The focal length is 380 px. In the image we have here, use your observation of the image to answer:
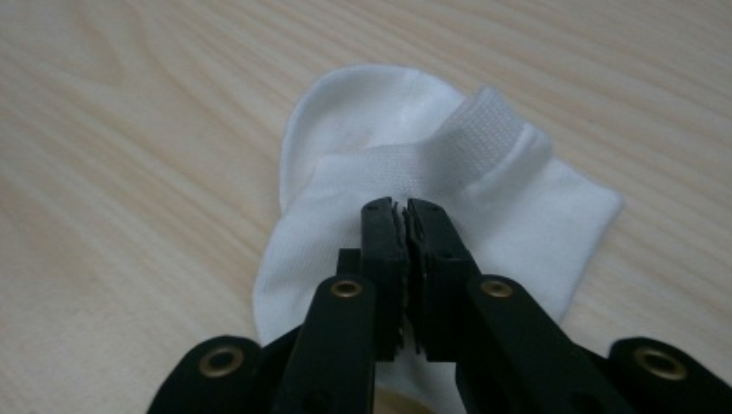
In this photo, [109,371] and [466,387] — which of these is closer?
[466,387]

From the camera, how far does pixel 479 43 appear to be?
0.151m

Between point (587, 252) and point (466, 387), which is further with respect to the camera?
point (587, 252)

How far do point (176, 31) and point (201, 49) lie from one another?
1.5 cm

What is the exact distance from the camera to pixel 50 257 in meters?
0.116

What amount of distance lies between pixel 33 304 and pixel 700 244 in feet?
0.678

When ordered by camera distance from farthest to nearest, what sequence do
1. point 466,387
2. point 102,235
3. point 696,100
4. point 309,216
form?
point 696,100
point 102,235
point 309,216
point 466,387

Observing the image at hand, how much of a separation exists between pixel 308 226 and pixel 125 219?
0.068 metres

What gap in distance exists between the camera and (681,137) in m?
0.135

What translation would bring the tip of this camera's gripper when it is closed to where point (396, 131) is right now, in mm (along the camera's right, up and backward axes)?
(0, 29, -1)

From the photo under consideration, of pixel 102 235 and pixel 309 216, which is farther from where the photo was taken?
pixel 102 235

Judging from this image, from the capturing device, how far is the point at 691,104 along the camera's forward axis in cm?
14.0

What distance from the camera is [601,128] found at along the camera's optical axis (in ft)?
0.445

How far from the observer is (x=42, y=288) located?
11.3cm

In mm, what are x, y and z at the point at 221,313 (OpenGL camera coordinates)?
(-42, -31, -110)

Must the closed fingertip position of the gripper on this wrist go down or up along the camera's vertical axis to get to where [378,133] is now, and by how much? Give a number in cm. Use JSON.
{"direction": "up", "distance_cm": 2.9}

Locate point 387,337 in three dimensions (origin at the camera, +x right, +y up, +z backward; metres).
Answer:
(0.004, -0.026, -0.074)

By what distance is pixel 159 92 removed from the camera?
141 mm

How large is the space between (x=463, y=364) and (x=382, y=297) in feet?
0.064

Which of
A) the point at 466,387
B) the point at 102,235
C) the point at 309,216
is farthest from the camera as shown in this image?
the point at 102,235

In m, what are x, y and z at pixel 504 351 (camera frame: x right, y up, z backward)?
(0.020, -0.021, -0.054)

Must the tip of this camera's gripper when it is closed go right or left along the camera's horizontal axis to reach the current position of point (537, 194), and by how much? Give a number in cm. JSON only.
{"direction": "right", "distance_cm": 3.8}

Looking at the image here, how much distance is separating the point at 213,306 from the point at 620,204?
0.436 feet

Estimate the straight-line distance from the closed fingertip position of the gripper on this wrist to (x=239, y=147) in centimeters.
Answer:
6.3

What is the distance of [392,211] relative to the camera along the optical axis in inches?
3.60

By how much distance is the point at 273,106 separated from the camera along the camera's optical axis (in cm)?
13.9

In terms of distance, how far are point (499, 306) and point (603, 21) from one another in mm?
154
